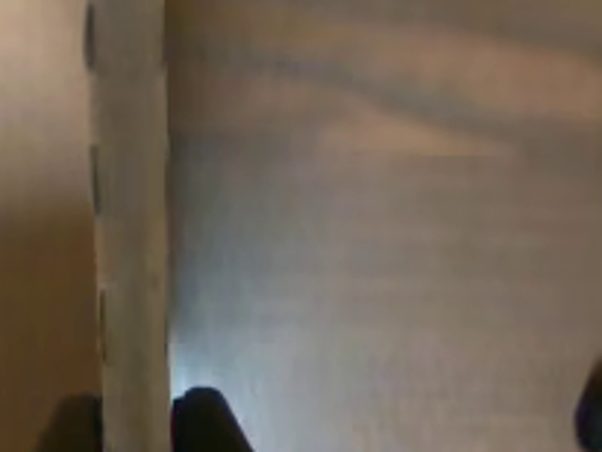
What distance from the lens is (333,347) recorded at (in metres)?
0.211

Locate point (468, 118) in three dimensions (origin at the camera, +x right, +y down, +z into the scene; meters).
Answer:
(0.034, -0.022, 0.202)

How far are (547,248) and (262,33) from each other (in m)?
0.076

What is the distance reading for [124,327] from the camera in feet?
0.229

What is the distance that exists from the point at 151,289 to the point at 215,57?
4.94 inches

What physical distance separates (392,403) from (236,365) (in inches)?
1.38

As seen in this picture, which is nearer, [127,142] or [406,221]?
[127,142]

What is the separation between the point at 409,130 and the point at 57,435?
131mm

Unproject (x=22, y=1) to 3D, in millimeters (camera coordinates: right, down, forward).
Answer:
(-49, -39, 159)

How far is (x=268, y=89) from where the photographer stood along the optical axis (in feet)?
0.633

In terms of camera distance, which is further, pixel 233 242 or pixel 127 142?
pixel 233 242

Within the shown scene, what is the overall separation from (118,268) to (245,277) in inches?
5.29

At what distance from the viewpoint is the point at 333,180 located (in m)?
0.201

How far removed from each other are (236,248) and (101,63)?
136mm

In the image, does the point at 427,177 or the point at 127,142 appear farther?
the point at 427,177

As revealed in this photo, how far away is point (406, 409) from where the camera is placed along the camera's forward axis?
218 mm

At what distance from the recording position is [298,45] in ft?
0.628

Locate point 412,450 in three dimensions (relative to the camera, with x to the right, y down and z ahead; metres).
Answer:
(0.023, 0.048, 0.221)

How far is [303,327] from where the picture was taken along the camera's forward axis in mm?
208

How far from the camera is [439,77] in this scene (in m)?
0.199

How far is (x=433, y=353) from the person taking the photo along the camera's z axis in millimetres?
215
